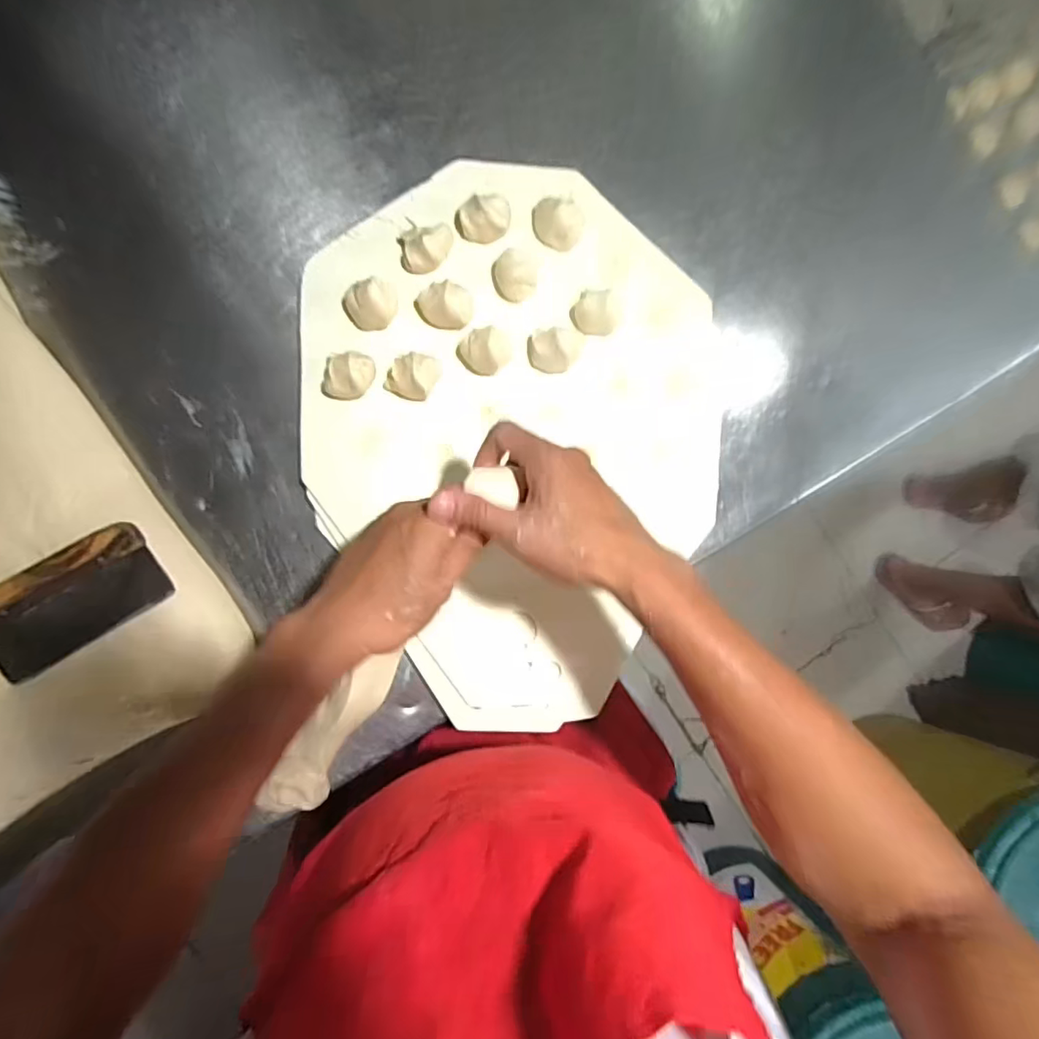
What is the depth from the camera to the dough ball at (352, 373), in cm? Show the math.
Edge pixels: (323, 375), (375, 375)
Real size parallel to the image plane ≈ 4.7 cm
Size in pixels = 375 - 323 = 52 px
Focal length ≈ 560 px
Depth = focal length * real size / size in pixels = 560 * 4.7 / 52 = 50.6 cm
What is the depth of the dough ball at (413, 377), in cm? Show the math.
Edge pixels: (424, 353), (402, 398)
Real size parallel to the image plane ≈ 4.6 cm
Size in pixels = sqrt((424 - 402)^2 + (398 - 353)^2) = 50 px
Depth = focal length * real size / size in pixels = 560 * 4.6 / 50 = 51.5 cm
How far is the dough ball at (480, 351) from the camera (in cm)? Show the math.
Edge pixels: (456, 351), (510, 351)
Real size parallel to the image plane ≈ 5.0 cm
Size in pixels = 510 - 456 = 54 px
Depth = focal length * real size / size in pixels = 560 * 5.0 / 54 = 51.9 cm
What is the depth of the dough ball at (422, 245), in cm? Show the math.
Edge pixels: (397, 241), (453, 241)
Real size parallel to the image plane ≈ 5.2 cm
Size in pixels = 453 - 397 = 56 px
Depth = focal length * real size / size in pixels = 560 * 5.2 / 56 = 52.0 cm
